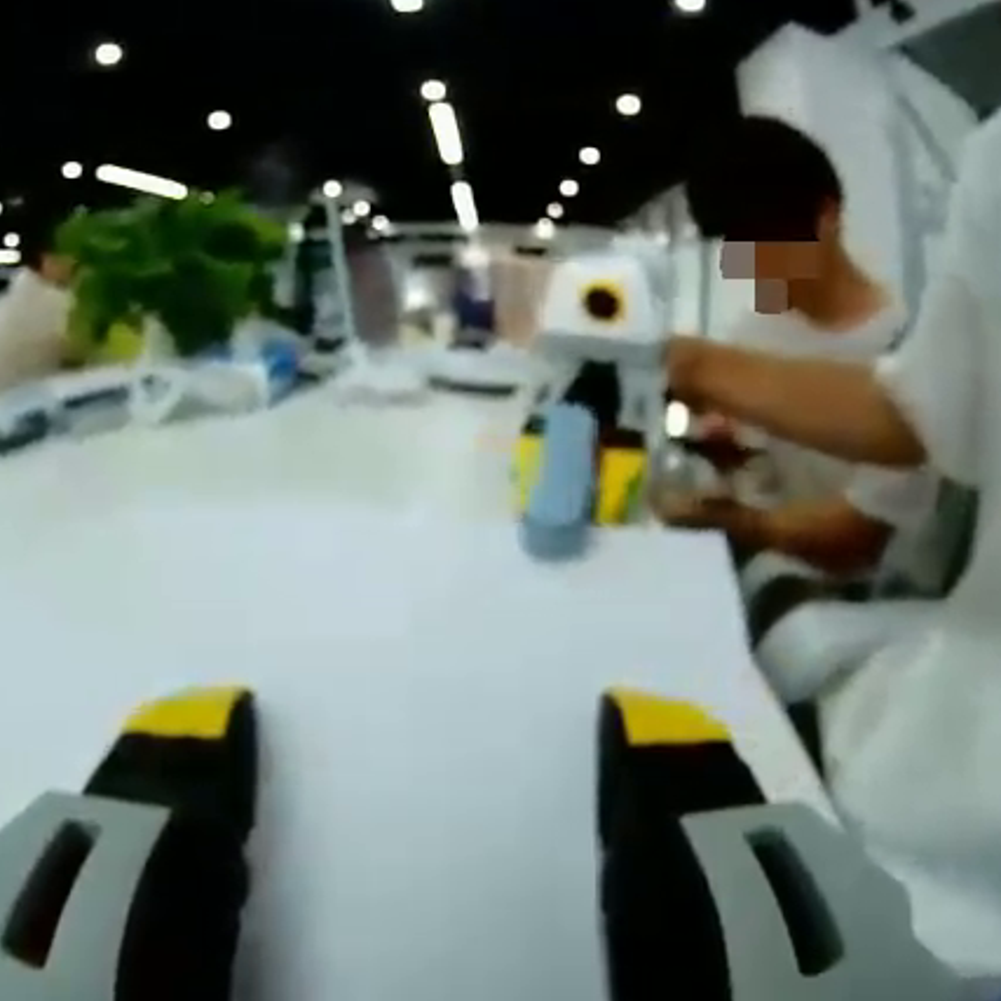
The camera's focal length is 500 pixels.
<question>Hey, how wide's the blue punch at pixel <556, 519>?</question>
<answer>Close to 2.3 cm.</answer>
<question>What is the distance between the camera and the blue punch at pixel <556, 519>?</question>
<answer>Its depth is about 18.8 cm.</answer>
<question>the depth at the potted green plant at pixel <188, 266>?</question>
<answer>Roughly 44.4 cm from the viewpoint.</answer>
